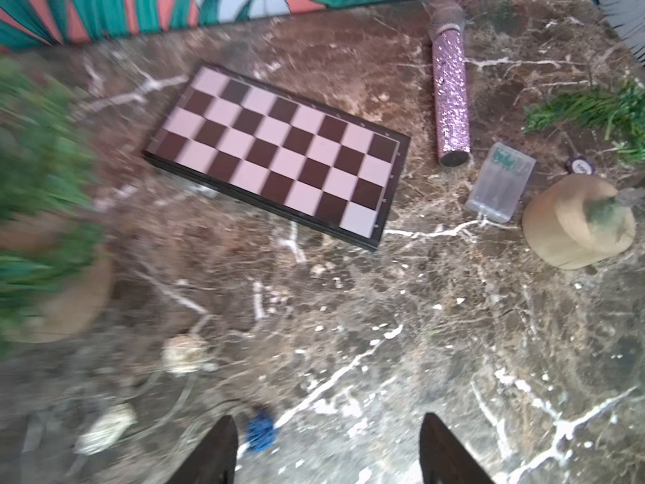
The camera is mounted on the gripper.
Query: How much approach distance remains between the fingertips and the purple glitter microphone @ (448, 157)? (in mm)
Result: 326
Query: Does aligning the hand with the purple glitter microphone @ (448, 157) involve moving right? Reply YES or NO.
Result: YES.
